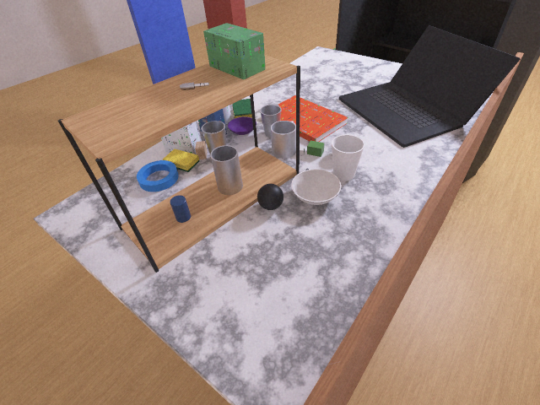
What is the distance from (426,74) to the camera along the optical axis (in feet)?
3.83

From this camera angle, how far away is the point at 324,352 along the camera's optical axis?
578mm

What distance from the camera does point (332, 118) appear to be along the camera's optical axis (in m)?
1.09

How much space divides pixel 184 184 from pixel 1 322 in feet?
4.12

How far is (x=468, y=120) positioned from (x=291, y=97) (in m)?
0.59

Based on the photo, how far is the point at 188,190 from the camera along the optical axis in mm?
886

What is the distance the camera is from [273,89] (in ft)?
4.32

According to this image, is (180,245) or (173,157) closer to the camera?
(180,245)

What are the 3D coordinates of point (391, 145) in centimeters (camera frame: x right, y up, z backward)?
(37.1, 17.4, -100.3)

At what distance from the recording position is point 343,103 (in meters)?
1.20

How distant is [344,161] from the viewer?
33.17 inches

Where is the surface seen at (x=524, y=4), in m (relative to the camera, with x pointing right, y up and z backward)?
(0.927, 0.721, -1.193)

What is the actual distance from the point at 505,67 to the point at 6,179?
279.8 cm

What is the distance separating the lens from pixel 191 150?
1.01 metres

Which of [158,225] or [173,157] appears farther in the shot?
[173,157]

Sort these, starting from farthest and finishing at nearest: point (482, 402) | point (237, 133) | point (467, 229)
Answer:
point (467, 229) > point (482, 402) > point (237, 133)

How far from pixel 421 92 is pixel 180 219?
3.125 feet
